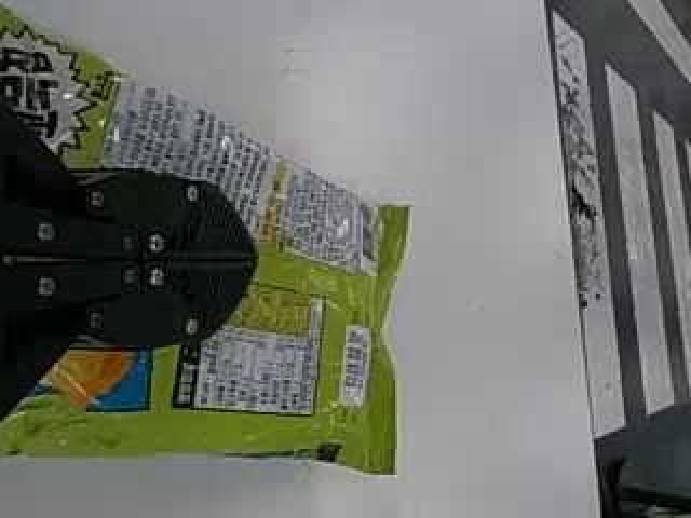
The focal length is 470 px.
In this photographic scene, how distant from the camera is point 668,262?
3.19m

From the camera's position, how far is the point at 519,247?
0.46m

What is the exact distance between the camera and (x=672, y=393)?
2869 millimetres

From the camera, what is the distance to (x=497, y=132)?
1.514 ft

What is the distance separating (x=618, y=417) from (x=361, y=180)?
2.54 meters

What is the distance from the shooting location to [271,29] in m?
0.31

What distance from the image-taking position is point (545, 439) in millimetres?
434

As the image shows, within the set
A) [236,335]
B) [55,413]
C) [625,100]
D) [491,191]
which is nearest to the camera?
[55,413]

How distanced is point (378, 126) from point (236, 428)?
233 millimetres

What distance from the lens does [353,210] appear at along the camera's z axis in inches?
12.19

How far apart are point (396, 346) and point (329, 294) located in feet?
0.26

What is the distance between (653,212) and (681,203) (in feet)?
2.85

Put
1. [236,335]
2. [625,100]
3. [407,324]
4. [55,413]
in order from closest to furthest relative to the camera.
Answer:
[55,413] < [236,335] < [407,324] < [625,100]

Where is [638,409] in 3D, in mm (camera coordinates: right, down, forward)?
(1641, 846, 2463)

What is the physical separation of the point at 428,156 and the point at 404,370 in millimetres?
177

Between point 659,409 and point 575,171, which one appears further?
point 659,409

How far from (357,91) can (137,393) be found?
0.25 metres

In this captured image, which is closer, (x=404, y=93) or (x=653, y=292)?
(x=404, y=93)

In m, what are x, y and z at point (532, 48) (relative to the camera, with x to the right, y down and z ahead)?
(0.226, -0.255, 0.543)

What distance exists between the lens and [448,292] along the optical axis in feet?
1.24

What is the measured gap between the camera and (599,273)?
2373 millimetres

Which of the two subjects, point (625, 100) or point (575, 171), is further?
point (625, 100)

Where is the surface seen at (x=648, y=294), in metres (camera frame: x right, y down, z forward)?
(1.957, 0.231, 2.826)
